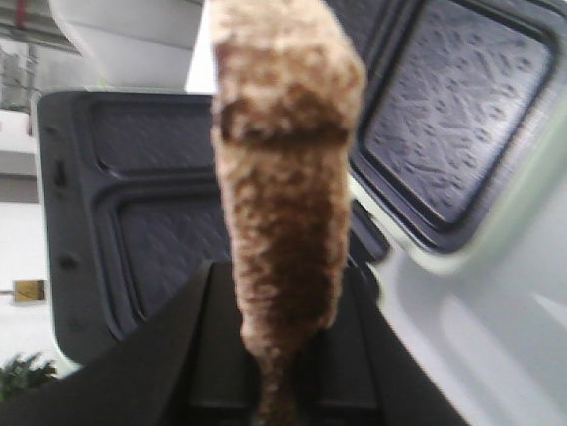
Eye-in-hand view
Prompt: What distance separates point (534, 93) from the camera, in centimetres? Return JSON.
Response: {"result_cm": 22.4}

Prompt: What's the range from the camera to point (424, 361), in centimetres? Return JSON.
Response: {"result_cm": 34.9}

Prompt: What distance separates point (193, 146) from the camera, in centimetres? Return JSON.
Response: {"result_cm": 34.7}

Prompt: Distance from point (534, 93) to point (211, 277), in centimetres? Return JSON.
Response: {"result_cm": 19.1}

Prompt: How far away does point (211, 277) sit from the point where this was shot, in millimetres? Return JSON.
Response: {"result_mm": 104}

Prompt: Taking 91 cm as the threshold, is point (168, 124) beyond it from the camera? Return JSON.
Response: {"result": false}

